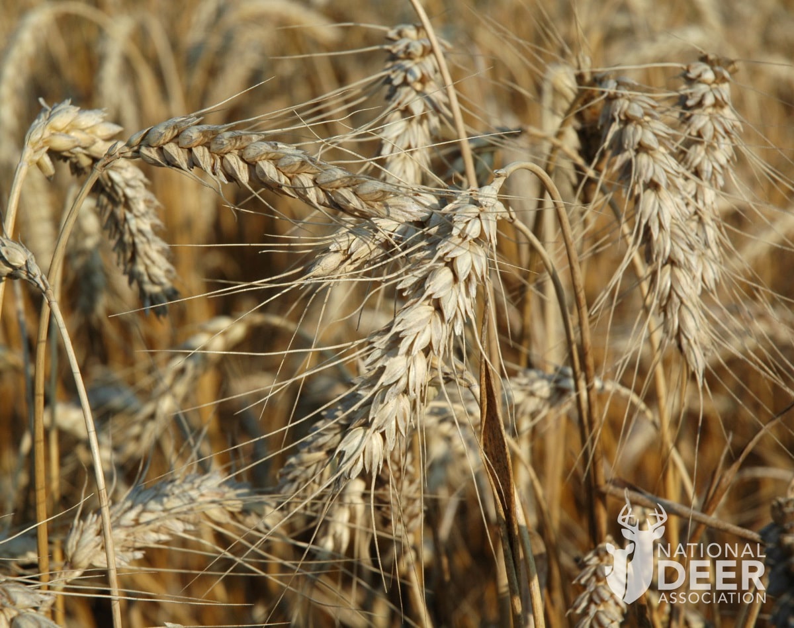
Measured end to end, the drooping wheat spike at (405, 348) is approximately 10.5cm.
